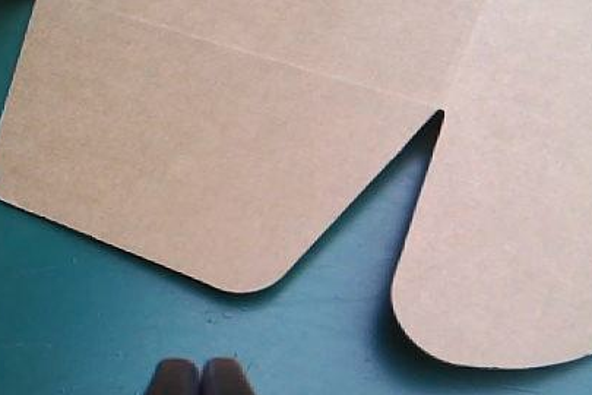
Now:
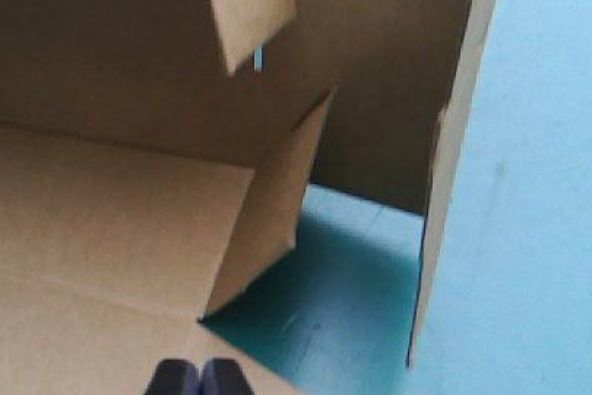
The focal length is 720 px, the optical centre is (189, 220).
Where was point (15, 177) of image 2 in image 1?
out of view
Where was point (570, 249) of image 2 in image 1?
out of view
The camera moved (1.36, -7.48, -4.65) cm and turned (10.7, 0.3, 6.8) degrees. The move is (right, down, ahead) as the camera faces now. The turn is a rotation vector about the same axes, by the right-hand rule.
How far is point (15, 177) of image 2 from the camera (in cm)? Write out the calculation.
In image 1: out of view, so can't triangulate
Estimated depth: about 43.7 cm
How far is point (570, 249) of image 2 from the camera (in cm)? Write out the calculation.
In image 1: out of view, so can't triangulate
Estimated depth: about 37.1 cm
